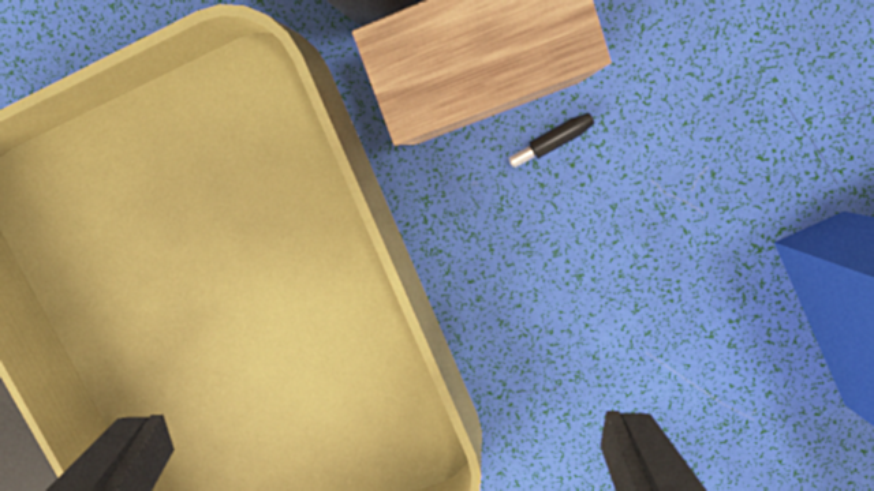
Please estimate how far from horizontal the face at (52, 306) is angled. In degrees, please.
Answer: 0
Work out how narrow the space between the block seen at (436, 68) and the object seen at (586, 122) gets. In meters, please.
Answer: 0.013
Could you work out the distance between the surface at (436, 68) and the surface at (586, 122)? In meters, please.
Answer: 0.080
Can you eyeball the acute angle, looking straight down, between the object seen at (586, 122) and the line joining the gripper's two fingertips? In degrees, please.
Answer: 29
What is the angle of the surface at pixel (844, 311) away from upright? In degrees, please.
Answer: 0
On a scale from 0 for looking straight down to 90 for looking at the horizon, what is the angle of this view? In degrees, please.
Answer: 12
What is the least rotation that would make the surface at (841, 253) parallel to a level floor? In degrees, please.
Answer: 90
